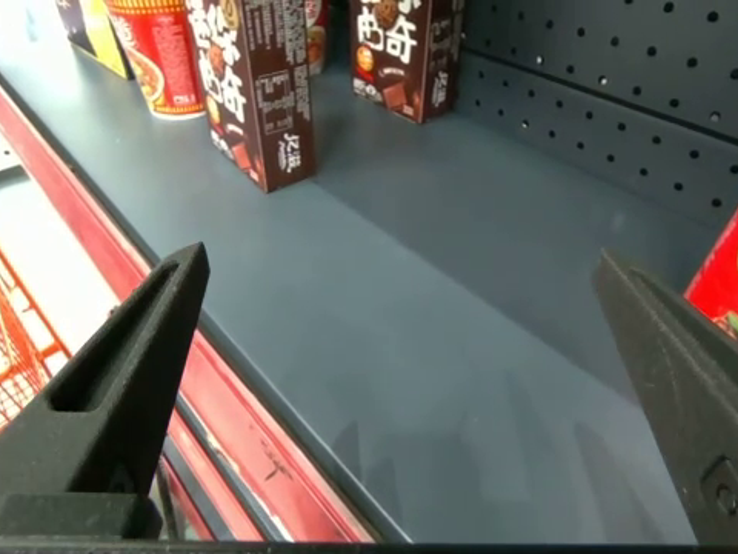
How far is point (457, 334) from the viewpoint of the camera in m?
0.295

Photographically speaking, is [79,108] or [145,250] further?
[79,108]

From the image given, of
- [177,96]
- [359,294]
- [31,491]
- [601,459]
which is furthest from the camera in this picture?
[177,96]

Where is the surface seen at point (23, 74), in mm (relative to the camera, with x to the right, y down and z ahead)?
(-370, -217, 533)

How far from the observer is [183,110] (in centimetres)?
47.3

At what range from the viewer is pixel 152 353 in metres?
0.090

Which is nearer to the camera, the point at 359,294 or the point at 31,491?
the point at 31,491

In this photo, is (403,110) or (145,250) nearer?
(145,250)

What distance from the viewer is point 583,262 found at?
336 mm

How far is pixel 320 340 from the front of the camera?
0.289 metres

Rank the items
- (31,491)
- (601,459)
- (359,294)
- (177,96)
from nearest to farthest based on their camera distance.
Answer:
(31,491) < (601,459) < (359,294) < (177,96)

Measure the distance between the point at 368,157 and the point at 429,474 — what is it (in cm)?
27.1

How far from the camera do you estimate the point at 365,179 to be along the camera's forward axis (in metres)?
0.403

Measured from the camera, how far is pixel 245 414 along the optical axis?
0.272 metres

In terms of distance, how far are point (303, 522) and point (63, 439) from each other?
0.214 meters

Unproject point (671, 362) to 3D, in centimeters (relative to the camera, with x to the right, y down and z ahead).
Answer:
(5.5, 1.5, 9.0)

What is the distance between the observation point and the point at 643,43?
1.062 ft

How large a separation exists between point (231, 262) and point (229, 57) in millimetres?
143

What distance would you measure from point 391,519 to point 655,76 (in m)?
0.318

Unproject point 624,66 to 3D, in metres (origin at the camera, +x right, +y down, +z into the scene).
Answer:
(0.175, -0.144, 0.342)

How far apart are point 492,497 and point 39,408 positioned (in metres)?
0.204

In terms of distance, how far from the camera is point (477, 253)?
344 millimetres

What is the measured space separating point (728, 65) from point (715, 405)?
0.308m
